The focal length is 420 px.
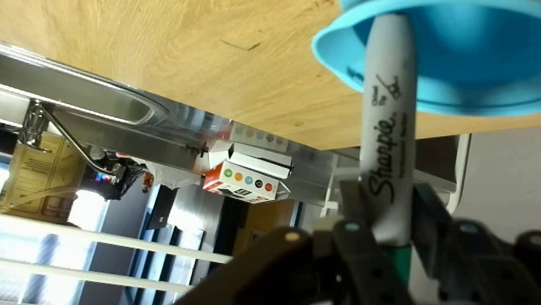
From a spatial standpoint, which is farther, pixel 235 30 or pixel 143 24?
pixel 143 24

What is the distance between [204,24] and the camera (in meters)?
0.36

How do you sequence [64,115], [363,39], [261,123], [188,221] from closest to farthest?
[363,39] → [261,123] → [64,115] → [188,221]

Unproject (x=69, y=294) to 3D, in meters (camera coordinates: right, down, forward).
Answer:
(-1.971, 1.399, 4.228)

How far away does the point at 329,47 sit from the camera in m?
0.17

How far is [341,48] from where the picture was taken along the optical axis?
17.7 cm

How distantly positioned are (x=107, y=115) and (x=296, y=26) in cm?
71.7

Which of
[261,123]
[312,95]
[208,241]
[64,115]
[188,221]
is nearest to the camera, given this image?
[312,95]

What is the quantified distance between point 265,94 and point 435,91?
336 millimetres

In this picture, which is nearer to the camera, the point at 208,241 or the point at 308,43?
the point at 308,43

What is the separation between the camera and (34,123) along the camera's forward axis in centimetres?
101.8

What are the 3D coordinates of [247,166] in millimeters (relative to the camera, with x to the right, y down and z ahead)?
(-56, 36, 1058)

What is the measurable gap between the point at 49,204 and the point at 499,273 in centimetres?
126.1

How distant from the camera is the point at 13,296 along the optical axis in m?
4.02

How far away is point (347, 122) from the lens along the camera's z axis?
1.812 ft

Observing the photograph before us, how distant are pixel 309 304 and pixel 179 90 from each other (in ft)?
1.65

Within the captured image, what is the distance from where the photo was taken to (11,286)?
4011 mm

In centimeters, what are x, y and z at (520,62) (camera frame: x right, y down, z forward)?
(10.2, -3.7, 16.5)

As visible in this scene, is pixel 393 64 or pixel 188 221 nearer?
pixel 393 64

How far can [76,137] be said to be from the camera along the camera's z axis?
1.10m

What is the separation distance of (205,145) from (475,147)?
628mm

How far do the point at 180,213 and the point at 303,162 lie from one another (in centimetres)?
218.1

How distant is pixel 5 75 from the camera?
0.88 m
